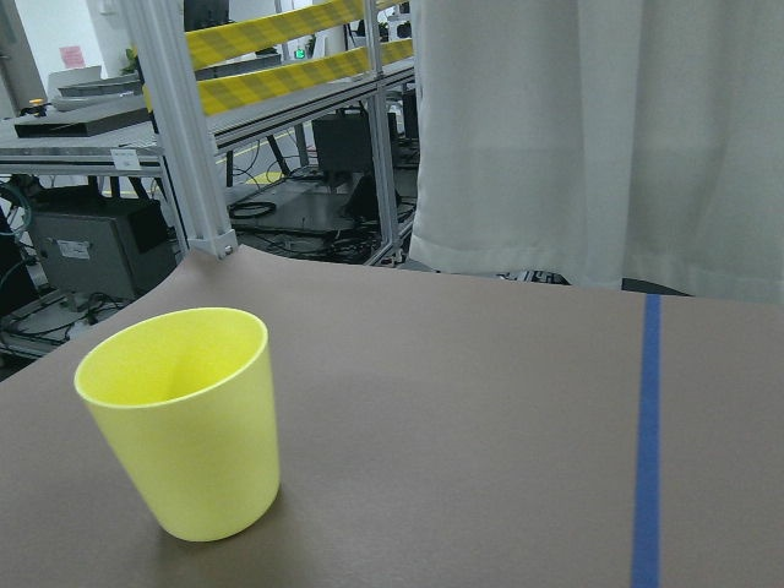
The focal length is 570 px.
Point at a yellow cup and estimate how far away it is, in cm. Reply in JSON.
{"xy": [205, 429], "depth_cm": 22.9}
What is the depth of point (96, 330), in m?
0.455
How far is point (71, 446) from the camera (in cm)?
33.1
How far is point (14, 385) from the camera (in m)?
0.395
